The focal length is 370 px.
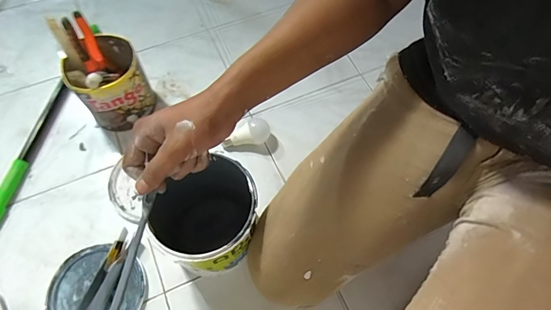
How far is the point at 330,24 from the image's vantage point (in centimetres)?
44.3

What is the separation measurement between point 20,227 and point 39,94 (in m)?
0.360

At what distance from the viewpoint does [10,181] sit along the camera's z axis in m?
0.812

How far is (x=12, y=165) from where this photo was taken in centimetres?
82.9

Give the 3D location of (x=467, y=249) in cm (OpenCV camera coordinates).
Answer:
(17.7, 8.7, 34.5)

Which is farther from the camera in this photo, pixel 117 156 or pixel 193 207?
pixel 117 156

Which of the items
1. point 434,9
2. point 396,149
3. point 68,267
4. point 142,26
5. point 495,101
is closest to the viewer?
point 434,9

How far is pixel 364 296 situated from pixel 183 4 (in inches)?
35.82

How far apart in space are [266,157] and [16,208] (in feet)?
1.802

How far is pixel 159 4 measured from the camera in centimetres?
107.3

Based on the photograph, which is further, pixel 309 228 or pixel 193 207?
pixel 193 207

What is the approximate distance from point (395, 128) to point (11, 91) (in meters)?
0.971

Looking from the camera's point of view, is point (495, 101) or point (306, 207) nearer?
point (495, 101)

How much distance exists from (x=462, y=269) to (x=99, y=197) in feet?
2.406

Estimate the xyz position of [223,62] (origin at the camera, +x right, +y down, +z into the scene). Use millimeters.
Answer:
(-144, -256, 1036)

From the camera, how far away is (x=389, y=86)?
556 millimetres

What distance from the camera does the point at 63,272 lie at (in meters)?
0.736

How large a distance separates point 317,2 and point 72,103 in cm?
73.4

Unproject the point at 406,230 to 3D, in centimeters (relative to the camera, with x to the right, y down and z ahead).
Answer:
(18.2, 10.5, 52.1)

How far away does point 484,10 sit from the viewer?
0.859 ft

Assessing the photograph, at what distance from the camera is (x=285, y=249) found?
0.581 m

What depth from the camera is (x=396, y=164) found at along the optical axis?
0.495 metres

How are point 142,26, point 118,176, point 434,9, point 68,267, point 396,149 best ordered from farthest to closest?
point 142,26 → point 118,176 → point 68,267 → point 396,149 → point 434,9
